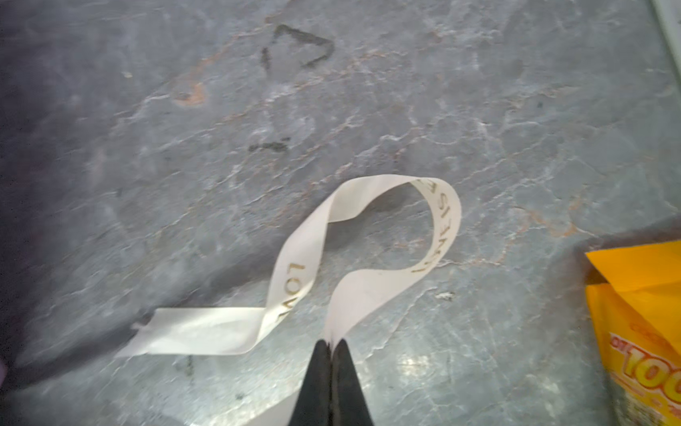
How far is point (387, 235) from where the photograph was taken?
0.576 feet

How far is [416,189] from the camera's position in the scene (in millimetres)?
177

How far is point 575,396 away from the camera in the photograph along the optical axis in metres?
0.18

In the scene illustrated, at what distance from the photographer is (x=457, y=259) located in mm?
177

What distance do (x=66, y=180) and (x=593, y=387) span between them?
0.36 metres

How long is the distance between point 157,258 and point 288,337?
97mm

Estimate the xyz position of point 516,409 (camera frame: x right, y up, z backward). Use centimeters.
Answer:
(10.8, -11.3, -17.6)

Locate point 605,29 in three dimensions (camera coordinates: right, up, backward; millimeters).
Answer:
(177, 116, -183)

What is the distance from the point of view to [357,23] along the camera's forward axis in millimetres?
178

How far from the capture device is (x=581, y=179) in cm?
18.1

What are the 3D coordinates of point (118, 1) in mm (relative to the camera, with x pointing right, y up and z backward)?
(-152, 136, -173)

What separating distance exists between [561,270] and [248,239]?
20.0 cm

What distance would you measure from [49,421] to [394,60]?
1.011ft

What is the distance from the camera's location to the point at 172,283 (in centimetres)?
17.0

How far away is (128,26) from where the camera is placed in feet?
0.57

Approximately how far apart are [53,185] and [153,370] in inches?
5.12

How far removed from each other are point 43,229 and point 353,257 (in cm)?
20.3

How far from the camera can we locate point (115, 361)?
168 mm
